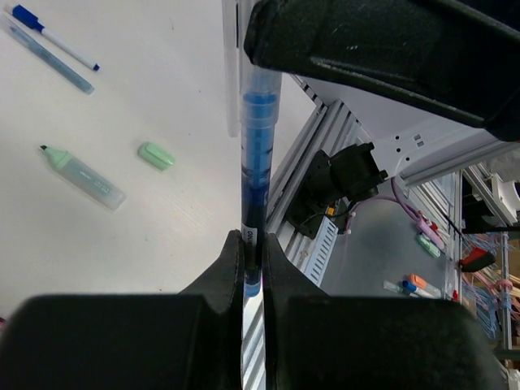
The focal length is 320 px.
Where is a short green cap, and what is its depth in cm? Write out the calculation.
Location: (150, 152)
Opposite edges: (140, 145), (170, 165)
Apparent size = √((170 − 140)² + (165 − 145)²) = 36 px
Actual size ≈ 4.5 cm
Distance from the camera = focal length × actual size / apparent size = 320 × 4.5 / 36 = 40.0 cm
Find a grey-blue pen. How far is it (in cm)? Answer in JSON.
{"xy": [85, 85], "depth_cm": 39.6}
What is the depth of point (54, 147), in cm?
35.7
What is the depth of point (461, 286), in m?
0.860
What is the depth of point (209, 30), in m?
0.586
